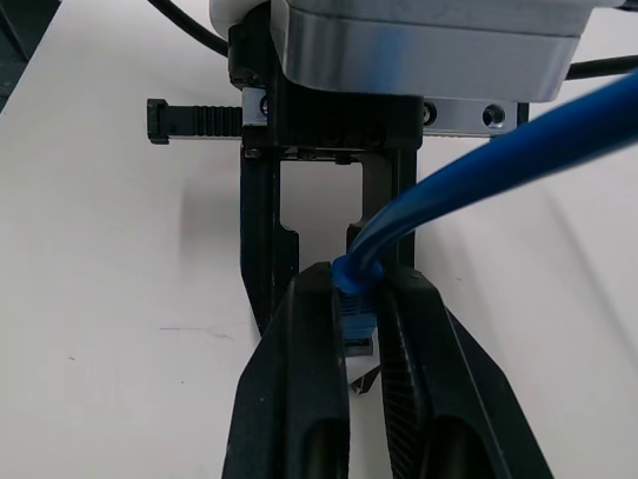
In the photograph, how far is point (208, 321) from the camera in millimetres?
144

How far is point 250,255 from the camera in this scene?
0.406ft

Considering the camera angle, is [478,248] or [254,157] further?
[478,248]

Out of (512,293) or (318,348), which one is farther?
(512,293)

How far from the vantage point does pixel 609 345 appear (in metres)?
0.172

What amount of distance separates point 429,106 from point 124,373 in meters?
0.112

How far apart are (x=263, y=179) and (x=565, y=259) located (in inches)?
5.43

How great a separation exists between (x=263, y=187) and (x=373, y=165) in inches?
1.21

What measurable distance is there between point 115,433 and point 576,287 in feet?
0.559

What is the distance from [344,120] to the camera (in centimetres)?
11.0

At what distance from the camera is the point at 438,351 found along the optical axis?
0.068 m

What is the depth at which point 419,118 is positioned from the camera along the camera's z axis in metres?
0.114

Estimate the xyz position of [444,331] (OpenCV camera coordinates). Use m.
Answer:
(0.019, 0.014, 0.071)

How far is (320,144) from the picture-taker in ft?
0.363

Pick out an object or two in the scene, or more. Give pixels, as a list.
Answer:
- blue cable [522,157]

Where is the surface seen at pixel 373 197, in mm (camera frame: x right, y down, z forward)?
(15, -12, 129)

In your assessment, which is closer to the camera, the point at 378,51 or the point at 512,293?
the point at 378,51

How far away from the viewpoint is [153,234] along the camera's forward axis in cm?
15.7
